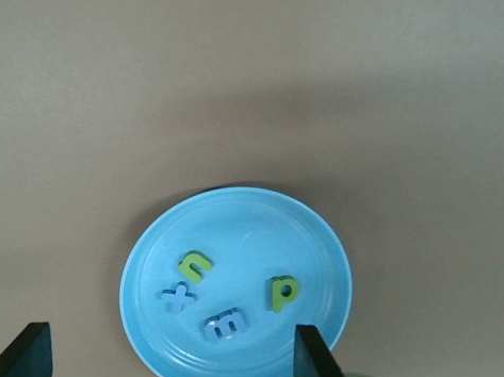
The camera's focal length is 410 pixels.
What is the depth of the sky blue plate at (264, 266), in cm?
35.6
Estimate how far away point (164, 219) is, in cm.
33.8
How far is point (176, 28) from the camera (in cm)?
32.6
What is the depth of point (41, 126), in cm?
33.8
